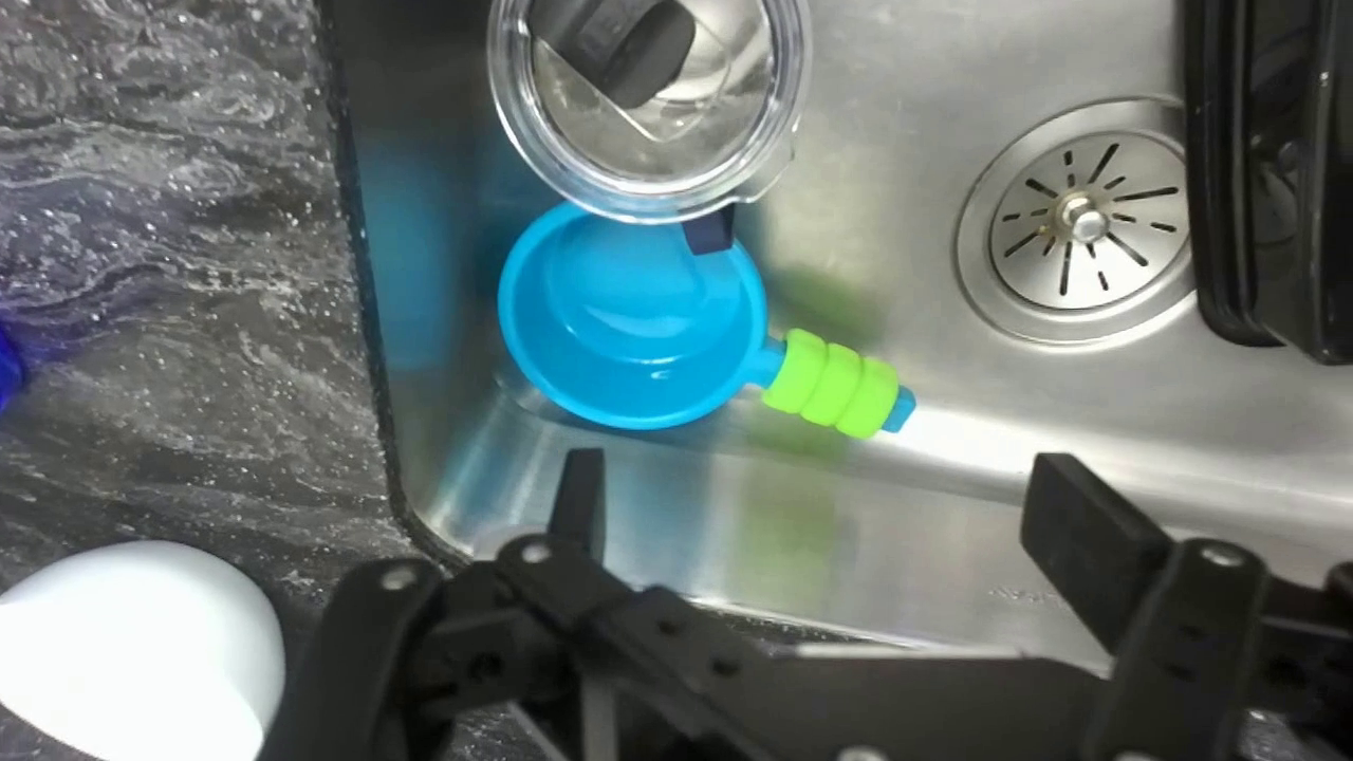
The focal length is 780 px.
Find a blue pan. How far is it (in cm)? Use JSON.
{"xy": [634, 316], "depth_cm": 38.9}
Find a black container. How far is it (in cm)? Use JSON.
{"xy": [1268, 180], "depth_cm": 29.4}
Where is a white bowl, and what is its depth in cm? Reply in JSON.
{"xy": [137, 644], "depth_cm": 28.8}
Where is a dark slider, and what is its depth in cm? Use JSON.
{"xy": [618, 48], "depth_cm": 21.4}
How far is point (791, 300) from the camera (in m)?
0.38
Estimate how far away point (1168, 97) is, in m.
0.31
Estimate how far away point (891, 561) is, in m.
0.37
